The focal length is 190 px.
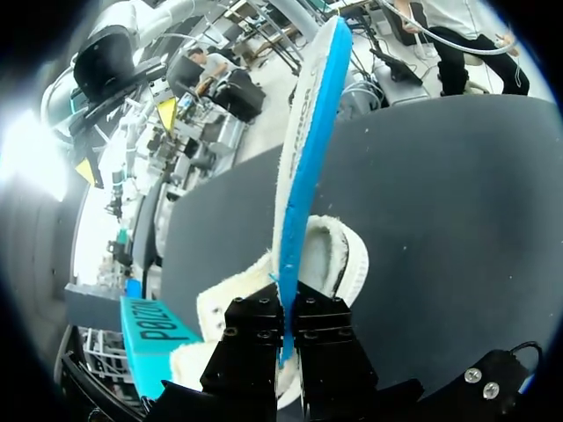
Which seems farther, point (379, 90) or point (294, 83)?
point (294, 83)

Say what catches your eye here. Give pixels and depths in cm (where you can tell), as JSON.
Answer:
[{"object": "insole", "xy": [308, 149], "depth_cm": 5.9}, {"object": "shoe", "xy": [330, 255]}]

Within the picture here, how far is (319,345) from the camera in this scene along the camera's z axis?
0.06m

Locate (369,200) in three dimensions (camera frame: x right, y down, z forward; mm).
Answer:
(84, -18, 177)

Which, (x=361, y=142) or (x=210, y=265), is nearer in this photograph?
(x=361, y=142)

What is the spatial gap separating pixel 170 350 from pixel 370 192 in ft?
1.23

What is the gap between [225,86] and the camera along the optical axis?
1562 millimetres

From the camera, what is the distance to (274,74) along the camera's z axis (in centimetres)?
223.4

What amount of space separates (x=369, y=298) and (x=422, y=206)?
0.10 metres

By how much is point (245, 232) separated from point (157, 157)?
3.93 m

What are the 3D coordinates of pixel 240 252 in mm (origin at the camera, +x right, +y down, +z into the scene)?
(-73, 55, 280)

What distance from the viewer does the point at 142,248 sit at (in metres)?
1.00

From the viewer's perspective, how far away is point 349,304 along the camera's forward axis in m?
0.16

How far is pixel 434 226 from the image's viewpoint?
0.423 feet

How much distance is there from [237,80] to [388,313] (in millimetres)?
2383

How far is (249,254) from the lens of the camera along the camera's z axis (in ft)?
0.87

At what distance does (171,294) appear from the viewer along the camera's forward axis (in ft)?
1.43

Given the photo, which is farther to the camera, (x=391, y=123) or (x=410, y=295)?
(x=391, y=123)
